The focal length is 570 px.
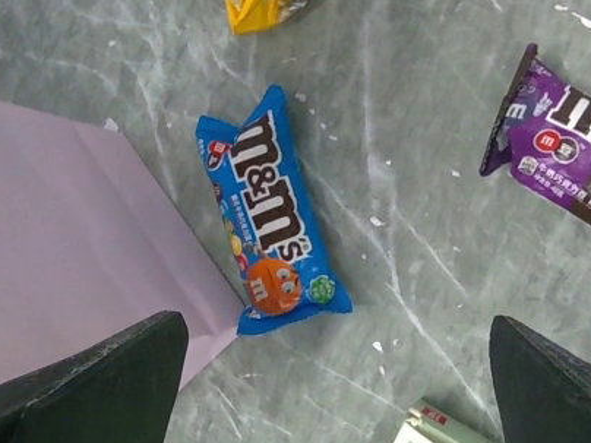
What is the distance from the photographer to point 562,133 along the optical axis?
242mm

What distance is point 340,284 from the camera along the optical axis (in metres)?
0.302

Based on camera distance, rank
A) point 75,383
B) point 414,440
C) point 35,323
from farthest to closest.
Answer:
1. point 414,440
2. point 35,323
3. point 75,383

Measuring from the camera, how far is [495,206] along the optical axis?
279 millimetres

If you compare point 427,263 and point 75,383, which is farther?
point 427,263

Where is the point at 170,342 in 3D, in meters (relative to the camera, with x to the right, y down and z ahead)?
(-0.031, 0.030, 0.145)

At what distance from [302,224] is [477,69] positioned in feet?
0.389

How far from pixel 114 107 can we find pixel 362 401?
0.241 meters

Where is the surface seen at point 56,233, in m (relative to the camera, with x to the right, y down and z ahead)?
(-0.103, 0.006, 0.259)

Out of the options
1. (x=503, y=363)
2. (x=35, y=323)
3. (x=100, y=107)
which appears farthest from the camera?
(x=100, y=107)

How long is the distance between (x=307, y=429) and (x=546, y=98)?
215 millimetres

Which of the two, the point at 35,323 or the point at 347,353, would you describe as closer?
the point at 35,323

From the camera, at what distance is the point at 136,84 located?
37.7 cm

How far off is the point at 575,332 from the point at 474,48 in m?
0.149

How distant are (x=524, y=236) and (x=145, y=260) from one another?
190mm

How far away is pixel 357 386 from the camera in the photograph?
0.309m

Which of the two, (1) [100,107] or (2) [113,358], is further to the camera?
(1) [100,107]

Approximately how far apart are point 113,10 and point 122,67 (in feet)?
0.122

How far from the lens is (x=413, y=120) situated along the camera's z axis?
29.9cm

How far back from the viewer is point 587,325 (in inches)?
10.18

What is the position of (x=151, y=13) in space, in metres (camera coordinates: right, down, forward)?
(-0.088, -0.127, 0.373)

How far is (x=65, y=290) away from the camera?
23.9cm

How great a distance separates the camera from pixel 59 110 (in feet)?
1.328
